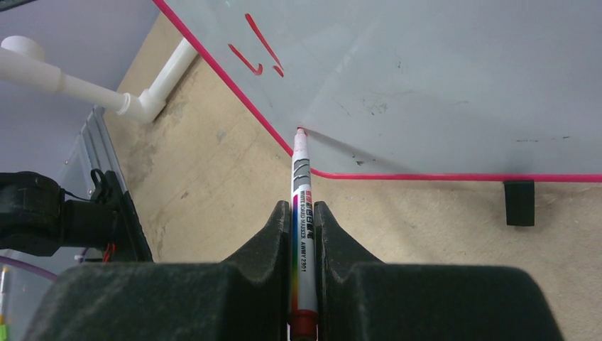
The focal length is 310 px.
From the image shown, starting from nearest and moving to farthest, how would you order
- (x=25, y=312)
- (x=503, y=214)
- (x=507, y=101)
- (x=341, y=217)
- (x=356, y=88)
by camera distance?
1. (x=25, y=312)
2. (x=507, y=101)
3. (x=356, y=88)
4. (x=503, y=214)
5. (x=341, y=217)

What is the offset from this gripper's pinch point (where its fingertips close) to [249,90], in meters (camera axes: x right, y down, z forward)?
(-0.033, -0.076, 0.036)

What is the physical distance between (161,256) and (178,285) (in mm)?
392

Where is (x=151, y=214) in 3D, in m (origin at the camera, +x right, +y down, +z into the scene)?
(-0.210, 0.053, 0.413)

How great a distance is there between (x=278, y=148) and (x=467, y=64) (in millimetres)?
204

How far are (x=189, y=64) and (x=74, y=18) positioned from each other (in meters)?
0.26

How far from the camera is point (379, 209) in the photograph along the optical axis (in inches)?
9.08

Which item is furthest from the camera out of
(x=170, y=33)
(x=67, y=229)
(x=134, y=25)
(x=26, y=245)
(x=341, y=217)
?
(x=134, y=25)

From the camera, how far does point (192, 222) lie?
35.8cm

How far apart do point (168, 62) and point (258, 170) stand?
0.23m

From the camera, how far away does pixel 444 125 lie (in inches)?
6.18

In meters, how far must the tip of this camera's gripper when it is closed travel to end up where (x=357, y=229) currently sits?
0.10

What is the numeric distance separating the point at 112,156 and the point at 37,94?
0.647ft

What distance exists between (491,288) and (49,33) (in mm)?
693

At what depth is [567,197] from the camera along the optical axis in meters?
0.17

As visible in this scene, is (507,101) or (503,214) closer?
(507,101)

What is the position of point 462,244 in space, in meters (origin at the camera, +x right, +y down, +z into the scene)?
(0.098, 0.044, 0.194)

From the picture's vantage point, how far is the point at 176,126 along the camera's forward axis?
42.5 centimetres

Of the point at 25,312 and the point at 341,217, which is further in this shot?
the point at 341,217

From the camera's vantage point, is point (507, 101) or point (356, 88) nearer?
point (507, 101)

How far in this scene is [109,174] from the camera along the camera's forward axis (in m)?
0.49

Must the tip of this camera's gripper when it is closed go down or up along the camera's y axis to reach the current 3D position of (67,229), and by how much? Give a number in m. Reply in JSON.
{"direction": "down", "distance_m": 0.042}

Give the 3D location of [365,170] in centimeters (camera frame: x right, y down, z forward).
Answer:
(4.0, -0.3, 21.1)

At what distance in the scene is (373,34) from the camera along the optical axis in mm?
128

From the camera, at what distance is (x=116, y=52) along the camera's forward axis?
56.5 cm

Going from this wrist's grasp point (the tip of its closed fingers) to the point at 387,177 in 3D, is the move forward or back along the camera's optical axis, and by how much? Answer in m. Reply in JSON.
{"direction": "forward", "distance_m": 0.065}

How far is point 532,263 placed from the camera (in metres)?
0.17
